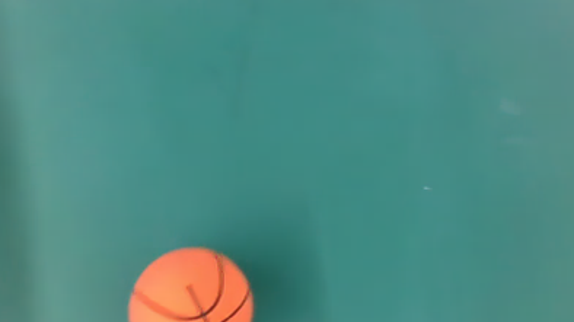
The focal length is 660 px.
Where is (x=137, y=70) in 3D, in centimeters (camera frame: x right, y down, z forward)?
(-8.5, -5.1, 37.5)

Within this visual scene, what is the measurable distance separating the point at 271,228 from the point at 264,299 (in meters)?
0.040

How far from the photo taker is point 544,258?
33.3cm

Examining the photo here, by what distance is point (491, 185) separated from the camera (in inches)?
13.33

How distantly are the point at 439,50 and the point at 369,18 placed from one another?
4.0 cm

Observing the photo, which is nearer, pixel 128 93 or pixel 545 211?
pixel 545 211

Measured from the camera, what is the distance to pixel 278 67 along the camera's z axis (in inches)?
14.17

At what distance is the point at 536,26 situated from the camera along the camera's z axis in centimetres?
33.5

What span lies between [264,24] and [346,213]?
112 mm

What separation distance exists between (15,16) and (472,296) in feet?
0.993

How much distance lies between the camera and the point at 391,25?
0.349 meters

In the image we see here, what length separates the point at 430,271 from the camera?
344 millimetres

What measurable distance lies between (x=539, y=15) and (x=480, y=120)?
0.195 ft

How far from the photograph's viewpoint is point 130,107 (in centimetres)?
37.6

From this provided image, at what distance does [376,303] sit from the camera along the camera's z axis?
35.0 cm

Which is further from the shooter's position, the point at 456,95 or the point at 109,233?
the point at 109,233

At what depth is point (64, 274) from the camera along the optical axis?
0.384 meters

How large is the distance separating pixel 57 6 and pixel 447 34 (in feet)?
0.725

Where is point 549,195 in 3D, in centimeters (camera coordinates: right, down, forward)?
(13.3, 1.8, 33.3)

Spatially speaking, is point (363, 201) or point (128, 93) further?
point (128, 93)

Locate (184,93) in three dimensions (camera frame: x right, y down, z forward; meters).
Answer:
(-0.058, -0.038, 0.370)
